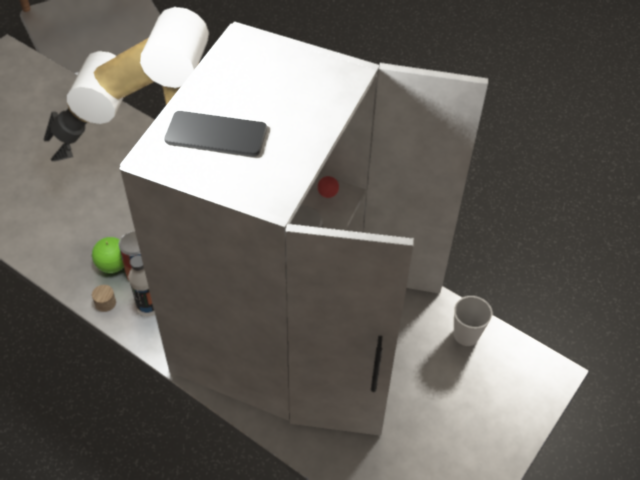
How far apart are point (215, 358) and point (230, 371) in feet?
0.138

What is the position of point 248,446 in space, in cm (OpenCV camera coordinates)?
(-20.9, 60.4, 254.9)

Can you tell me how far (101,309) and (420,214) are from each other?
2.389 ft

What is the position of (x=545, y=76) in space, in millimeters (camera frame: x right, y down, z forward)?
(923, -669, 3564)

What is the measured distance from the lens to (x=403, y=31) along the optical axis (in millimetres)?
3725

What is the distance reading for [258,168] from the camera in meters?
1.341

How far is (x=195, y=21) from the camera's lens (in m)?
1.617

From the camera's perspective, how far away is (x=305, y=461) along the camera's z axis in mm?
1714

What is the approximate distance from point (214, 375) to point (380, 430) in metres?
0.350

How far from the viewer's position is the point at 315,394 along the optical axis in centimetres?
164.7

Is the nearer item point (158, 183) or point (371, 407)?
point (158, 183)

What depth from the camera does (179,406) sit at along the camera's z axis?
262.4 cm

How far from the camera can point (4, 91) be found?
2346 millimetres

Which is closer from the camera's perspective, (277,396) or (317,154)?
(317,154)

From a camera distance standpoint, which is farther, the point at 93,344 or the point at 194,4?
the point at 194,4

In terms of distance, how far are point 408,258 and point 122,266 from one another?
892mm

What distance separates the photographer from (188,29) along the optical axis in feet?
5.241
